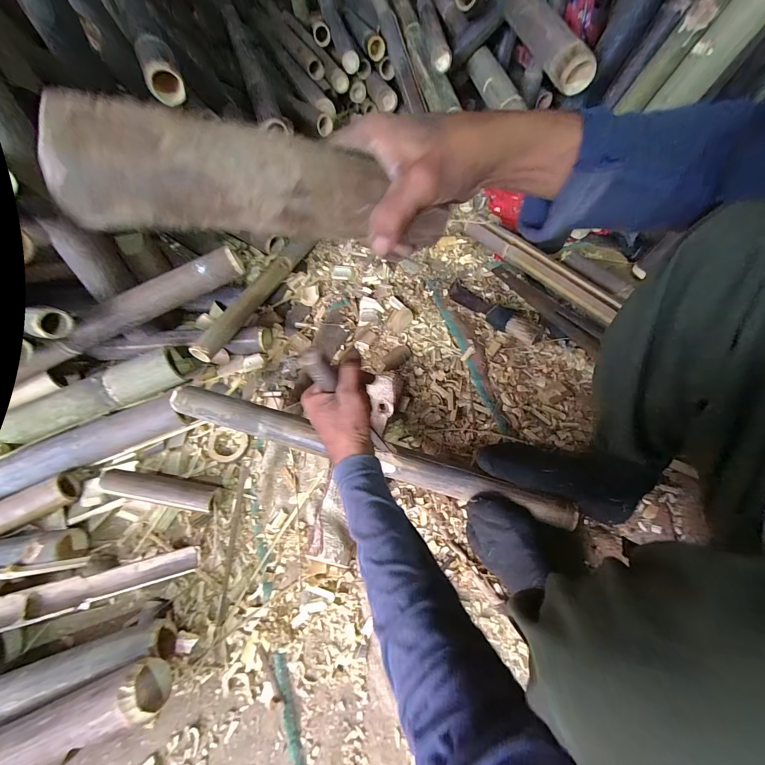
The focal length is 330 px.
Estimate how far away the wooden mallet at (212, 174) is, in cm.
22.7
